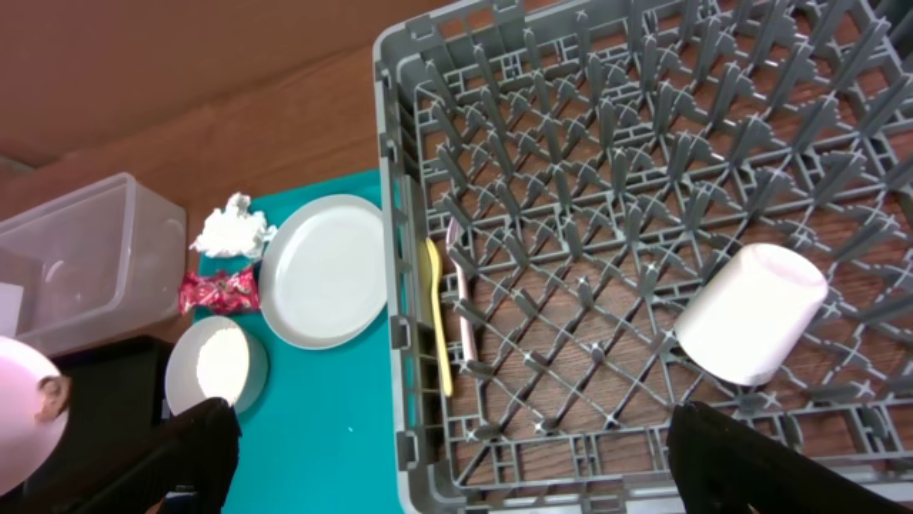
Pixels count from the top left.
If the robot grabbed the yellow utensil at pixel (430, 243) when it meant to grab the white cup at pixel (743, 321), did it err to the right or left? left
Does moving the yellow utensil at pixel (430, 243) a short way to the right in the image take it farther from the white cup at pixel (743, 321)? no
